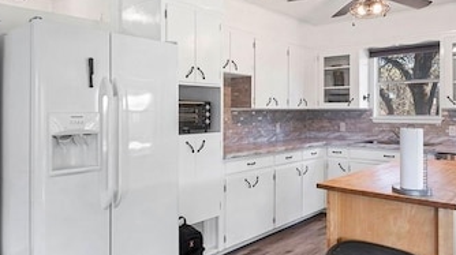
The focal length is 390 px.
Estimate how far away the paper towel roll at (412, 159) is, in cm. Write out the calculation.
Opposite edges: (412, 127), (412, 191)
Physical span ≈ 33.0 cm
Apparent span = 191 − 127 = 64 px
Depth = focal length × physical span / apparent span = 390 × 33.0 / 64 = 201.1 cm
